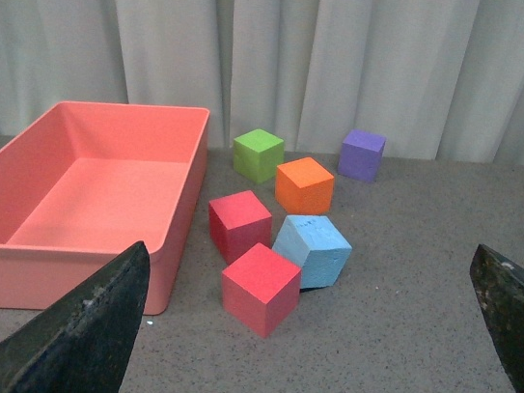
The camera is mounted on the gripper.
Is the pink cube at pixel x=260, y=284 sitting left or right of the fingertips?
1) left 2) right

1) left

Where does the blue block at pixel x=307, y=240 sit, left or right, with respect to the gripper?
1) right 2) left

1) right

Homework: given the wrist camera view, must the robot's hand move up or down to point directly at the pink cube at pixel x=260, y=284?
1) down 2) up

1) down

Looking down the gripper's axis, how far ahead of the tips is the blue block at pixel x=307, y=240?
1) 0.145 meters 2) 0.253 meters 3) 0.083 meters 4) 0.047 meters

2) 0.253 meters

Quick check: fingertips to the pink cube at pixel x=260, y=284, along the approach axis, how far?
1) 0.202 meters 2) 0.129 meters

1) 0.202 meters

